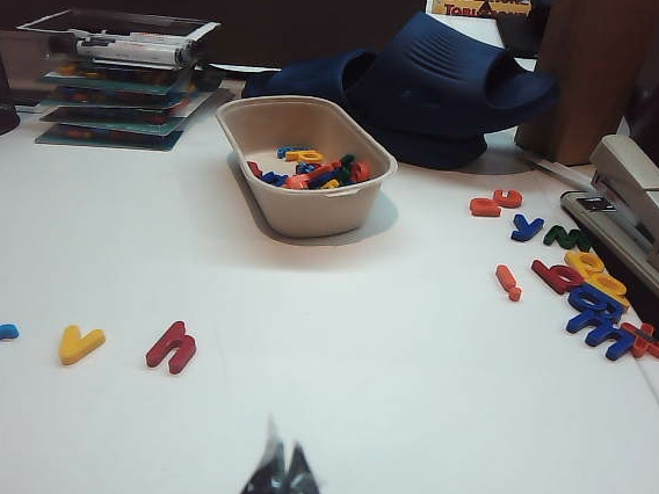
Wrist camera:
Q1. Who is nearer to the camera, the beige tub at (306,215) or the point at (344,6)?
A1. Of the beige tub at (306,215) and the point at (344,6), the lower depth value goes to the beige tub at (306,215).

